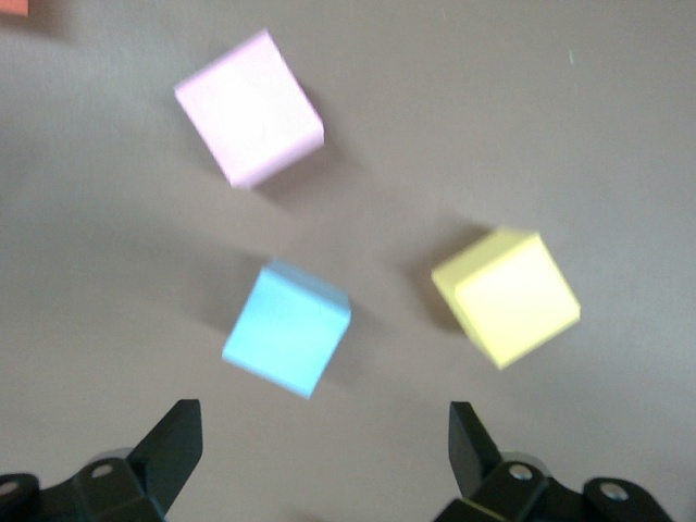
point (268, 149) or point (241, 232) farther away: point (241, 232)
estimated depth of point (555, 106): 0.304 metres
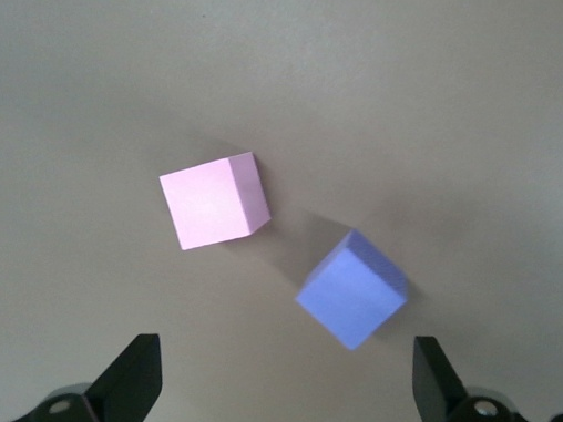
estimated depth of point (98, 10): 0.386 metres
